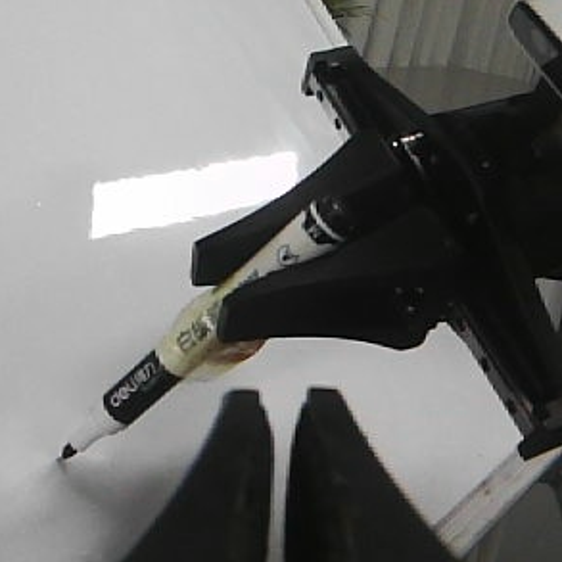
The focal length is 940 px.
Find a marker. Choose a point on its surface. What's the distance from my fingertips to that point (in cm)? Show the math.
Where the fingertips would meet: at (283, 456), depth: about 11.6 cm
Marker: at (317, 231), depth: about 30.2 cm
Forward = object depth - fingertip depth = 30.2 - 11.6 = 18.6 cm
Right of the fingertips: about 1.0 cm
Down from the fingertips: about -1.9 cm
Straight-line distance = sqrt(forward^2 + right^2 + down^2) = sqrt(18.6^2 + 1.0^2 + (-1.9)^2) = 18.7 cm
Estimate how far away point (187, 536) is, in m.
0.080
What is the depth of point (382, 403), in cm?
51.1
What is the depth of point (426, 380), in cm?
55.6
